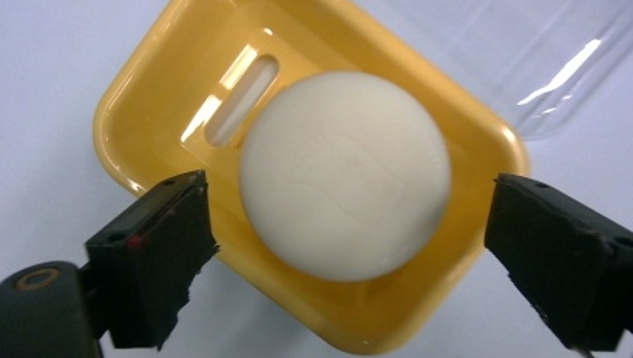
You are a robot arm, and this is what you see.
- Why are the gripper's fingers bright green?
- They aren't green; the gripper's fingers are black.
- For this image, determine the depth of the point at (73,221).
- 152 mm.
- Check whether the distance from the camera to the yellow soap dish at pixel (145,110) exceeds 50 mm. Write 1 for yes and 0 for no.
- 1
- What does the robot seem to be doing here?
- Handling a soap dish or the soap
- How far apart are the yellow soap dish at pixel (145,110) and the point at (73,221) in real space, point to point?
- 72 mm.
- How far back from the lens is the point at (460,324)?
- 148 mm.
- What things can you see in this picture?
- A yellow dish holding a round whitish bar that looks like soap, a clear plastic object, a pale surface and two black gripper fingers.
